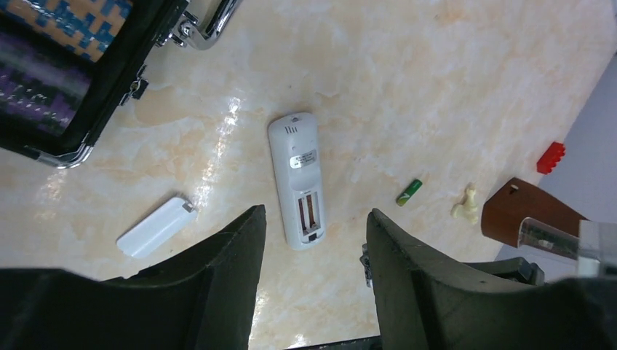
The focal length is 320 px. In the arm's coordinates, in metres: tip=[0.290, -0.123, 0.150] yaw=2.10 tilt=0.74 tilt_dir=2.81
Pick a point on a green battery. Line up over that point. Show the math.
Green battery: pixel (416, 184)
Going straight down, the gripper lands at: (216, 142)
Error right in the picture ~ 0.256 m
Error up in the picture ~ -0.101 m
Picture right, in the arm's axes = (cos(yaw), sin(yaw)) = (cos(2.10), sin(2.10)) = (-0.505, 0.863)
Picture up, in the arm's axes = (-sin(yaw), cos(yaw)) = (-0.863, -0.505)
Move = error right * picture right + error up * picture up = 0.256 * (-0.505, 0.863) + (-0.101) * (-0.863, -0.505) = (-0.042, 0.272) m
New position = tip + move = (0.290, -0.123) + (-0.042, 0.272) = (0.248, 0.149) m
Length of the move = sqrt((-0.042)**2 + 0.272**2) = 0.275 m
Lined up before moving (within 0.02 m)? 0.275 >= 0.02, so no
